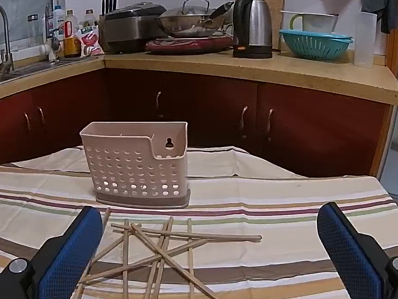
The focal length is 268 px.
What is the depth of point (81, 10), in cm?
128.0
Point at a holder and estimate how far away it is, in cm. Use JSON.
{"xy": [137, 164], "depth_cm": 43.3}
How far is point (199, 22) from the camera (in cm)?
101.5
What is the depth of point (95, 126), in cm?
46.8
